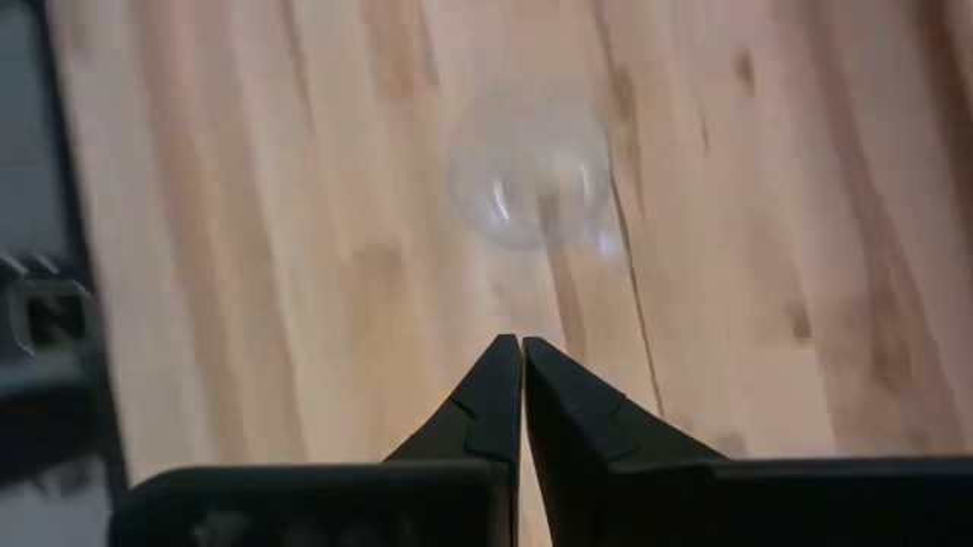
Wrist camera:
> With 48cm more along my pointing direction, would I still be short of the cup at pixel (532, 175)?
No
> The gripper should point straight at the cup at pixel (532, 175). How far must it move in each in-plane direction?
I'd say 1.7cm right and 0.7cm up.
